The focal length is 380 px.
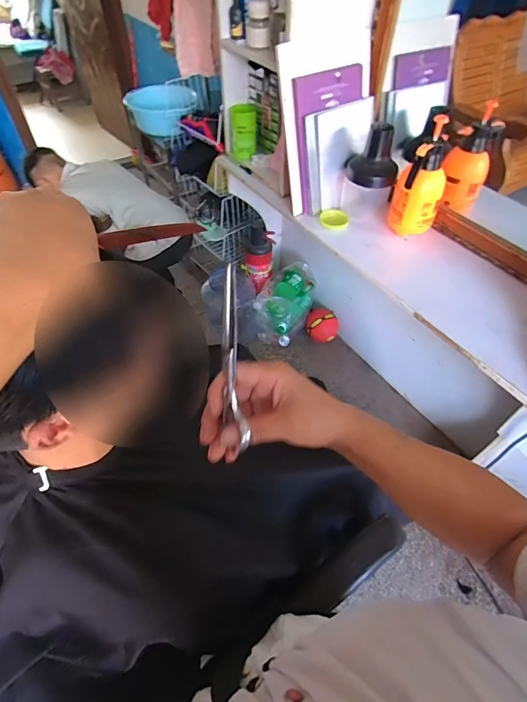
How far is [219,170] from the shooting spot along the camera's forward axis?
1.54 m

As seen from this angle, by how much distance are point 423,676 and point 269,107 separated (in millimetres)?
1507

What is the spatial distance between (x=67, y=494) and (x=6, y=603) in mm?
140

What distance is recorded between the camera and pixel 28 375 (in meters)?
0.27

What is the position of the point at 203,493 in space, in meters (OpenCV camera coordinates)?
(-0.089, 0.213, 0.564)

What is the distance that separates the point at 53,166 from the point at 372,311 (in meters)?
1.34

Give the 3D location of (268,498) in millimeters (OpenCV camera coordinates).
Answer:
(9, 280, 721)

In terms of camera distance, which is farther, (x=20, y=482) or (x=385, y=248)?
(x=385, y=248)

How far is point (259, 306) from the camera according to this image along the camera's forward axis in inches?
66.68

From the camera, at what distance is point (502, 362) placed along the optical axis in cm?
84.9

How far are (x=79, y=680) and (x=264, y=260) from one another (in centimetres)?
155.1

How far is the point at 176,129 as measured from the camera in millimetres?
1704

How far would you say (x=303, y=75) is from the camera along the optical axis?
100.3cm

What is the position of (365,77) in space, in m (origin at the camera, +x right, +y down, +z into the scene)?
(0.303, -0.811, 1.121)

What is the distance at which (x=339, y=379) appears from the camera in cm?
167.7

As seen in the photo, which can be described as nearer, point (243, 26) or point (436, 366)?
point (243, 26)

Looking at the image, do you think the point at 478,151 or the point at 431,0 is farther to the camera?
the point at 431,0

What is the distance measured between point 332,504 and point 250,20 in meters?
1.34

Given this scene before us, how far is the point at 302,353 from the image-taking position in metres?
1.80

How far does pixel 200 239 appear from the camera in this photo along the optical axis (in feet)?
6.80

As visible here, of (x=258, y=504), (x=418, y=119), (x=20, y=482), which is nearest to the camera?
(x=20, y=482)

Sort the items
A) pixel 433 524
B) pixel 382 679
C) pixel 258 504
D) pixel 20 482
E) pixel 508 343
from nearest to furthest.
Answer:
pixel 382 679, pixel 433 524, pixel 20 482, pixel 258 504, pixel 508 343

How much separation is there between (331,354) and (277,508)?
1.09 m
